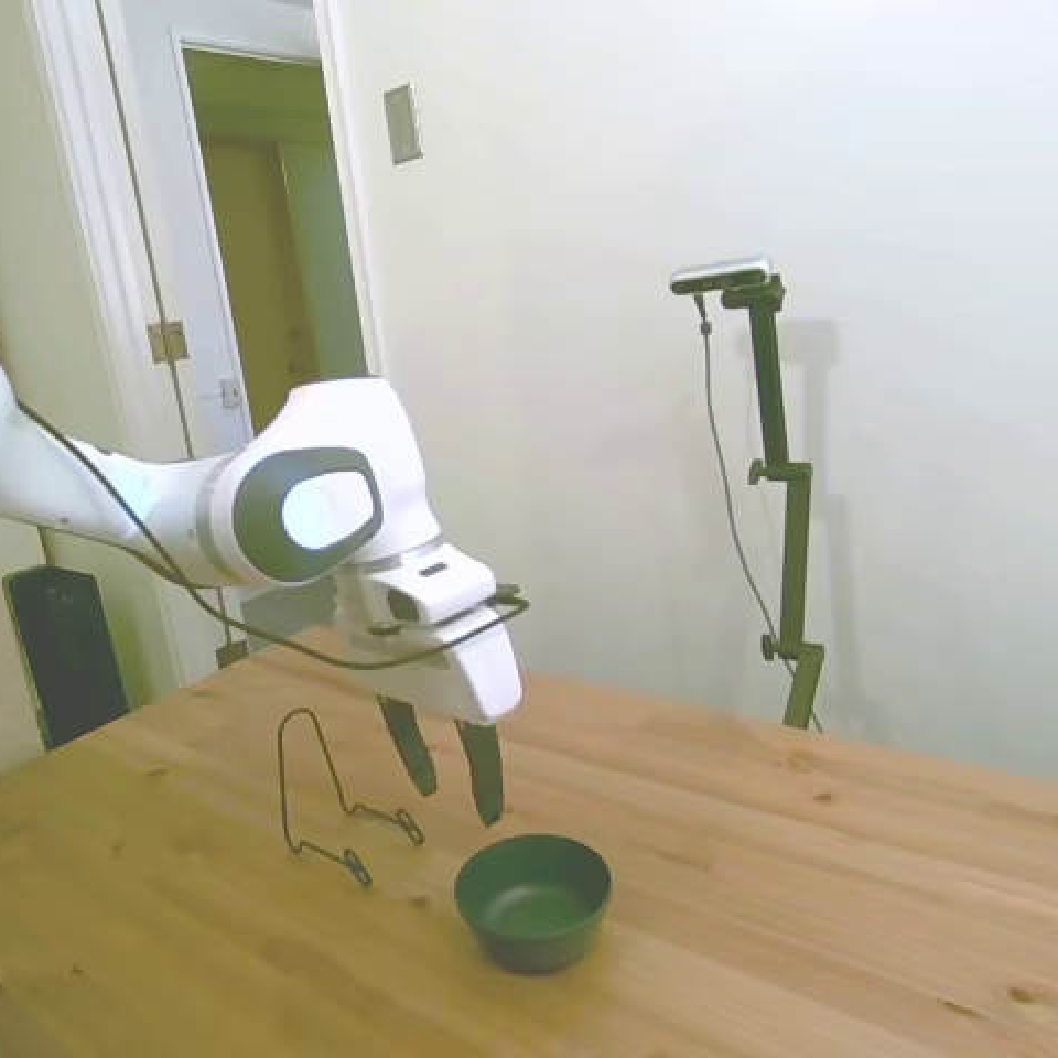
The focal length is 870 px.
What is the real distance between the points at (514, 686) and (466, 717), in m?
0.05
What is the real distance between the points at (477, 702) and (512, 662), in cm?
3.8
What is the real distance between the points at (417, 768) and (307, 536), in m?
0.27
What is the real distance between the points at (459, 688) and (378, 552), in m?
0.11
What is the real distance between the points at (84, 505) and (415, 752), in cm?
33.0
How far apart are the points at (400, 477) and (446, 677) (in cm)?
14.7
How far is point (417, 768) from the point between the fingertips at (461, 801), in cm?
4.8
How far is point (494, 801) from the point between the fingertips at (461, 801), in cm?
5.1
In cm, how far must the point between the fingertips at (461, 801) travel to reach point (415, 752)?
5.5
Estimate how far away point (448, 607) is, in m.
0.59
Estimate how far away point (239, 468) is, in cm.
55.8
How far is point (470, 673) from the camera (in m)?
0.59
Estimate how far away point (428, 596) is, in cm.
59.1
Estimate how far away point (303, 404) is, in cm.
60.2
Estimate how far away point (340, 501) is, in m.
0.57
